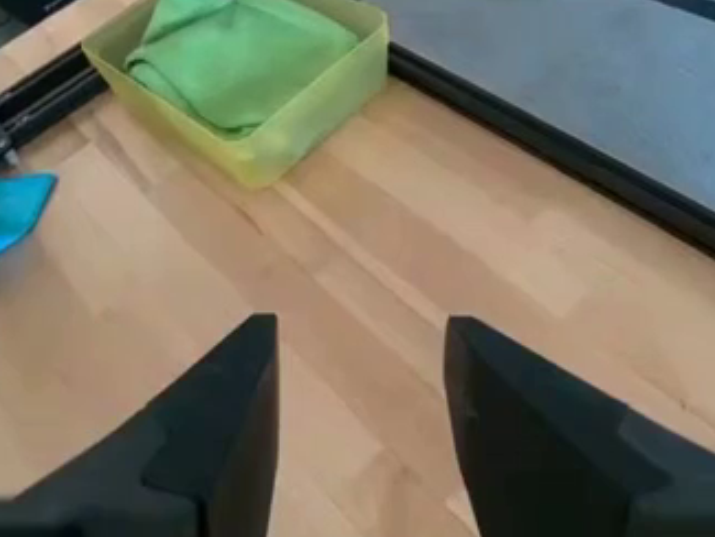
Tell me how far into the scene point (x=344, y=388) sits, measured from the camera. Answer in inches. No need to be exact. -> 19 inches.
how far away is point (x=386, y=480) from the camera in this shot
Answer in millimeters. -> 446 millimeters.
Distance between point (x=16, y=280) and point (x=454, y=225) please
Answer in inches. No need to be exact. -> 15 inches.
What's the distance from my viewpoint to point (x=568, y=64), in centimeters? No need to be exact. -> 185 centimeters.
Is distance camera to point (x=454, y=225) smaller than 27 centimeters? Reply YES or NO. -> NO.
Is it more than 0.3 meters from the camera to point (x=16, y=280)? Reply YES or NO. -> YES.
